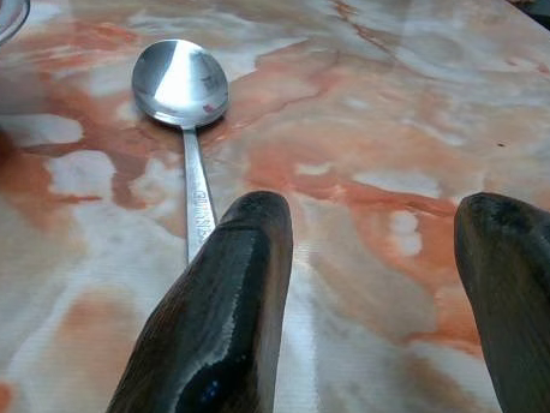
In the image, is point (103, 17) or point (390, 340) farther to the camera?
point (103, 17)

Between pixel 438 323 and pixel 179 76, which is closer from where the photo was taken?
pixel 438 323

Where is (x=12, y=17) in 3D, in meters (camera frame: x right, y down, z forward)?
(-0.081, -0.058, 0.155)

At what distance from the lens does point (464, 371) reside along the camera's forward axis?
120 mm

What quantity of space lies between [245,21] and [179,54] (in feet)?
0.48

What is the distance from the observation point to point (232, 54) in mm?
280

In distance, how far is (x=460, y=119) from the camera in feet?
0.80

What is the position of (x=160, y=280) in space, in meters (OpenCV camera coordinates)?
(-0.032, 0.020, 0.134)

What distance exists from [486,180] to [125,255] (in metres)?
0.14

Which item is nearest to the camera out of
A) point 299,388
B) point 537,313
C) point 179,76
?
point 537,313

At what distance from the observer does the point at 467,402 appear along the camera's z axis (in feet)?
0.37

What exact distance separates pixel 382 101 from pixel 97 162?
14.5cm

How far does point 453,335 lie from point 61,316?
102mm

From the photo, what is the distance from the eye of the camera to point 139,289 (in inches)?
5.14

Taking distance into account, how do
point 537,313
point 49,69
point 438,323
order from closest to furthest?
point 537,313 → point 438,323 → point 49,69

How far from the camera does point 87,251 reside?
0.459ft

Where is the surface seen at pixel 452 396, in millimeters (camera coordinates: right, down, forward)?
(43, 46, 113)

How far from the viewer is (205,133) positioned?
201 mm

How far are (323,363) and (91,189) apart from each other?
9.7 cm

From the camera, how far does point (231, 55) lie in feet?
0.91

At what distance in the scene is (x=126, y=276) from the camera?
0.439 ft

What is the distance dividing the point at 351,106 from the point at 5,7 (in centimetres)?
14.8

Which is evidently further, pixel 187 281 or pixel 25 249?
pixel 25 249
